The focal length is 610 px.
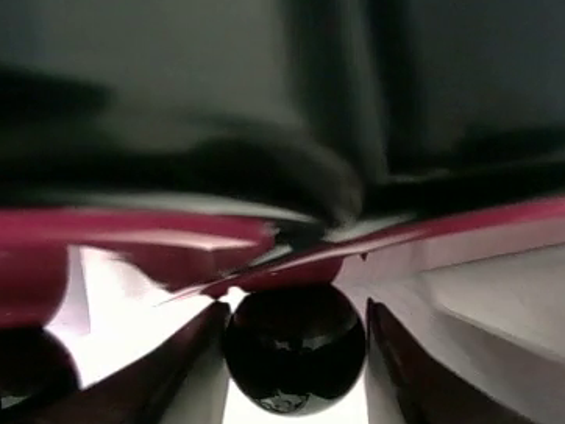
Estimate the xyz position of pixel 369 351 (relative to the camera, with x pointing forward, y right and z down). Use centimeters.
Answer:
(13.0, 1.9, 3.0)

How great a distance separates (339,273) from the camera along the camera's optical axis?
0.142m

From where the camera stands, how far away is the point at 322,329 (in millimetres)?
129

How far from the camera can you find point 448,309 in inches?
5.36

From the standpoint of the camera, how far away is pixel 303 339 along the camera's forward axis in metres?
0.128

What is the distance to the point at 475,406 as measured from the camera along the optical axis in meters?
0.082

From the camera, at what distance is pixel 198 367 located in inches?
4.22

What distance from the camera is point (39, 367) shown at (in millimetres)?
108

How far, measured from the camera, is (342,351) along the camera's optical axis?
0.129 metres

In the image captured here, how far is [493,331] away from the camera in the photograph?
0.123 m
